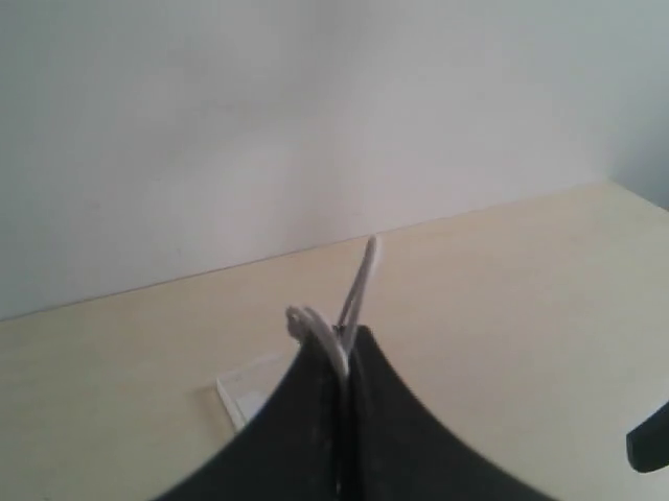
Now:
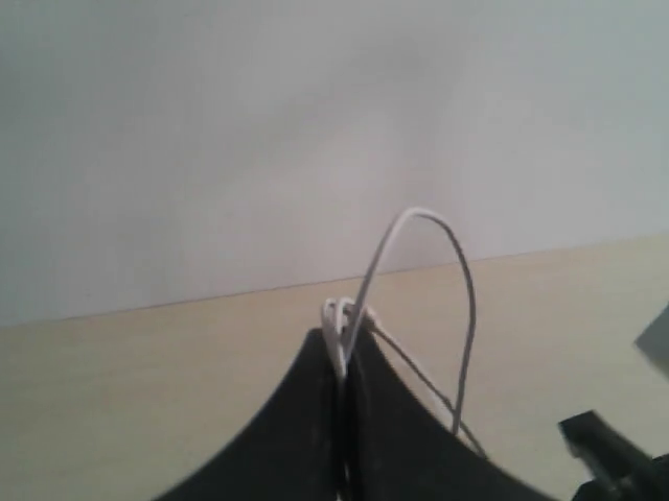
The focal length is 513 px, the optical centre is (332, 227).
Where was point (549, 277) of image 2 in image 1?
[442, 243]
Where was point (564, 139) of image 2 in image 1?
[446, 102]
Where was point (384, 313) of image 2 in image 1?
[278, 297]
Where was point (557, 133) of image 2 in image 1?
[438, 96]
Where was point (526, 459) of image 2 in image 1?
hidden
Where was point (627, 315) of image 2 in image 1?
[516, 273]
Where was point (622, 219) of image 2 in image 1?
[506, 181]
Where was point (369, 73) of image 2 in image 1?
[233, 33]
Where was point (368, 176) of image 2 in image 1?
[247, 151]
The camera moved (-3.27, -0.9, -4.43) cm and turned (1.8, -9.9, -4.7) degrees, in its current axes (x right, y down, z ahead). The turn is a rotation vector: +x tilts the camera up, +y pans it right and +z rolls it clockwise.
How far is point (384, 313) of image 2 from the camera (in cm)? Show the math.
In image 1: (278, 297)
Lens distortion: small
Without the rotation = (278, 297) rotated by (-1.8, 9.9, 4.7) degrees = (361, 312)
Parallax in x = 361 - 384 = -23 px
Pixels from centre = 361 - 332 = 29 px
Depth = (focal length * move right - pixels from centre * move ahead) / parallax = (513 * (-3.27) - 29 * (-4.43)) / (-23) = (-1677.51 - (-128.47)) / (-23) = -1549.04 / (-23) = 67.3 cm
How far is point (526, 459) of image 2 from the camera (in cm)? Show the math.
In image 1: hidden, so can't triangulate
Depth by eye ≈ 50.9 cm
